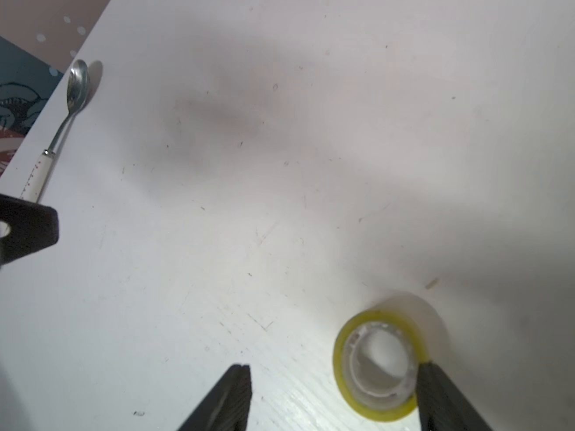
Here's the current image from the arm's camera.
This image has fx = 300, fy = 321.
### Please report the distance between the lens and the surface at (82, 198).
~27.7 cm.

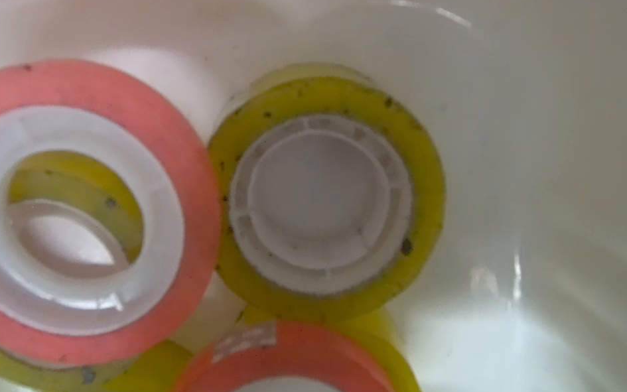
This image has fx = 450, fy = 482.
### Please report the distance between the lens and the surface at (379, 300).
~9.6 cm.

